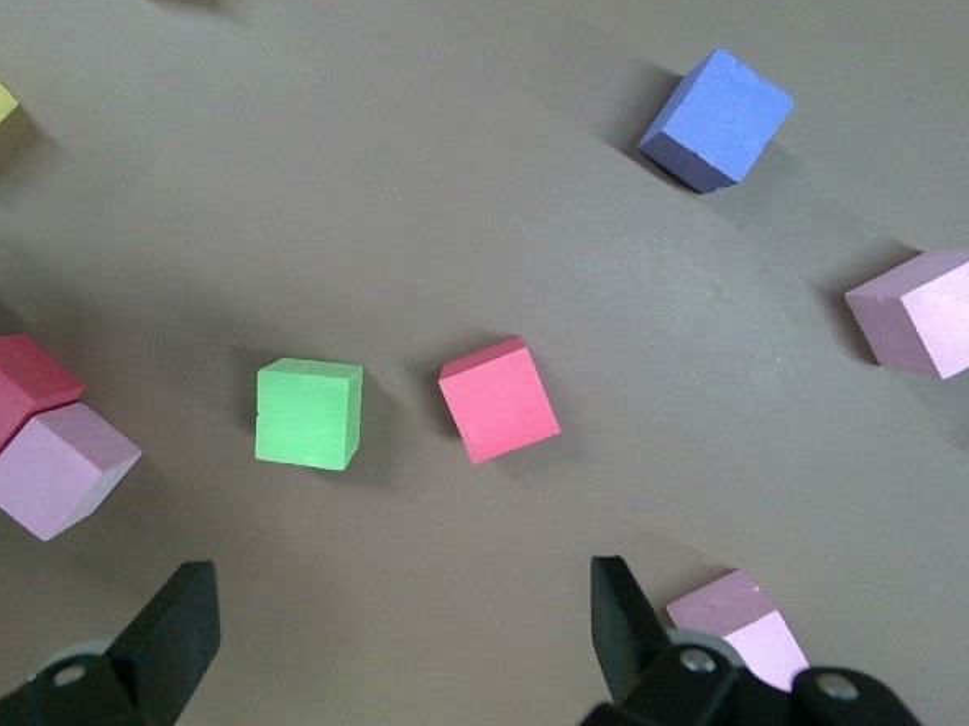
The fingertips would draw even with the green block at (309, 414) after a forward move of 23.9 centimetres.
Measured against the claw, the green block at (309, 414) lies left.
